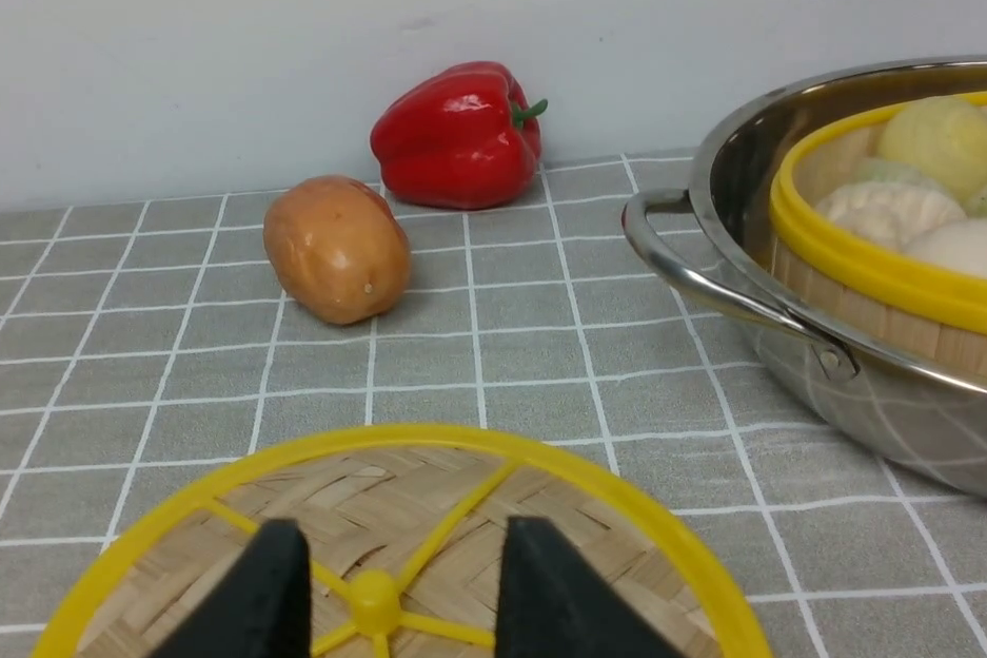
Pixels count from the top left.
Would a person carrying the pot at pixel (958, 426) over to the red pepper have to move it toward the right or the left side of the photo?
Left.
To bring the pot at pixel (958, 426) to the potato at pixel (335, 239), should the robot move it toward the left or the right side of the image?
Left.
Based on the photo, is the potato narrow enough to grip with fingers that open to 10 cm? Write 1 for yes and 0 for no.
1
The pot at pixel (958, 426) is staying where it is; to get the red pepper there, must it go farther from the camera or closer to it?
Closer.
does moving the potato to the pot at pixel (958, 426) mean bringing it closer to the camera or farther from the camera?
Closer.
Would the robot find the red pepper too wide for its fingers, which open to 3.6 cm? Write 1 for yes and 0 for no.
1
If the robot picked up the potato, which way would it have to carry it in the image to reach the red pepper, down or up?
Up.
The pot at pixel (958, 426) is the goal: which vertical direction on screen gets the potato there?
Down.
